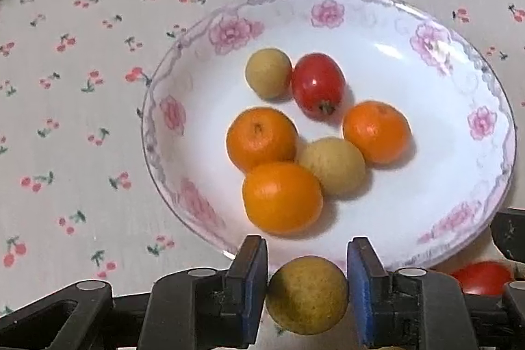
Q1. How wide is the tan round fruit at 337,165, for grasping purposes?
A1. ~0.030 m

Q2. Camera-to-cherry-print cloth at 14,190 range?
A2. ~0.243 m

